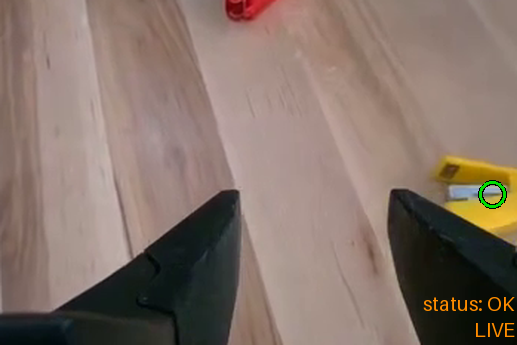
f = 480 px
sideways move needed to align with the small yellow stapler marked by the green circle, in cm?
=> 6.4 to the right
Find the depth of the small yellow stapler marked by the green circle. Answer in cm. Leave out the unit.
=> 16.8
